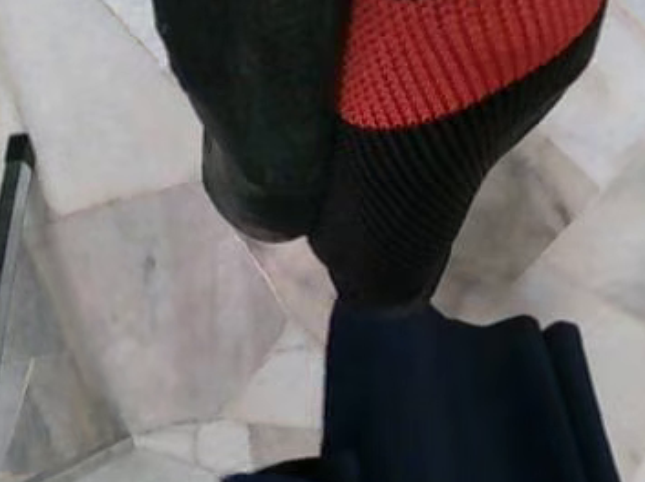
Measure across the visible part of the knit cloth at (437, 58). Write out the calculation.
Physical size ≈ 2.0 cm
Endpoints: (346, 42), (571, 82)
Size in pixels = √((571 − 346)² + (82 − 42)²) = 229 px
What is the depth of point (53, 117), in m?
0.74
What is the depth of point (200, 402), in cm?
89.6
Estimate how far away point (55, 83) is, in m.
0.72
